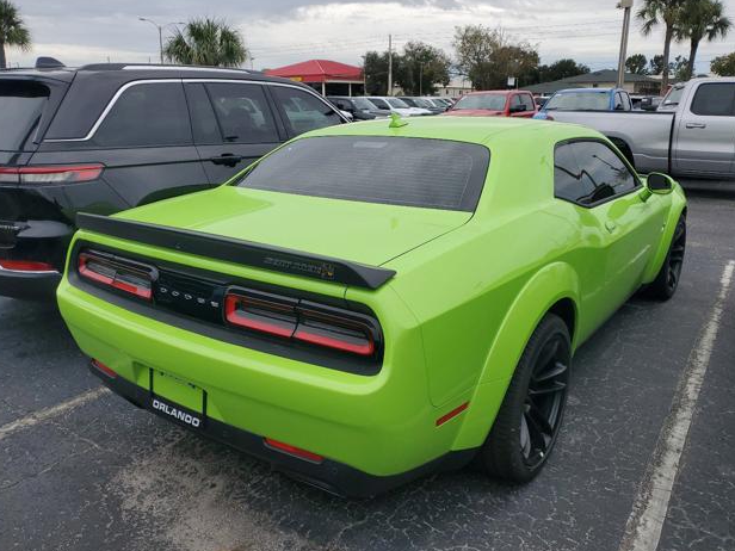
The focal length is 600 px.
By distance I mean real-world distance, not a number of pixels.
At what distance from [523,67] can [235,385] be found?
6809 centimetres

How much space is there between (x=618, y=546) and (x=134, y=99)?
3.89 meters

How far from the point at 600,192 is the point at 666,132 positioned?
699 cm

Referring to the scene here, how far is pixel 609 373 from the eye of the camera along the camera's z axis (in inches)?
145

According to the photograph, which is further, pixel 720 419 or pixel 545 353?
pixel 720 419

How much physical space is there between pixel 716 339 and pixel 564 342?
7.08 feet

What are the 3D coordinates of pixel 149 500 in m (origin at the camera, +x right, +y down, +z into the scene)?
(-0.92, 0.94, 2.53)

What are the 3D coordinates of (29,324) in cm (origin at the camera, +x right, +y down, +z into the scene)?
(-253, 37, 450)

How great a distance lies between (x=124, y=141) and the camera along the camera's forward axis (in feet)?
13.2

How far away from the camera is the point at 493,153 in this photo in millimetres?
2744

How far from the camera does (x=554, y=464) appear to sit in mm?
2777

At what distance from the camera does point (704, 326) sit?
175 inches

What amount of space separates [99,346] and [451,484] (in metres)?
1.61

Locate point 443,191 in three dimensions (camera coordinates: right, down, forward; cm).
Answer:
(33, -37, 264)

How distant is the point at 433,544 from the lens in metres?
2.28

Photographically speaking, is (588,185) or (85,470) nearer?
(85,470)

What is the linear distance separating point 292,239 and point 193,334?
1.62ft

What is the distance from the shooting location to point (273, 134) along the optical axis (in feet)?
17.1

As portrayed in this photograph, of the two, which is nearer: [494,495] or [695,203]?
[494,495]

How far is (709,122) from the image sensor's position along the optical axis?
9.18 meters

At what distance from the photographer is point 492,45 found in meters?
59.4

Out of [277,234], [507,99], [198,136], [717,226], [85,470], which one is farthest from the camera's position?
[507,99]

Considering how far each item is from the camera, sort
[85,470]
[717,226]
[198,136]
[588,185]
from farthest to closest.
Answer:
1. [717,226]
2. [198,136]
3. [588,185]
4. [85,470]
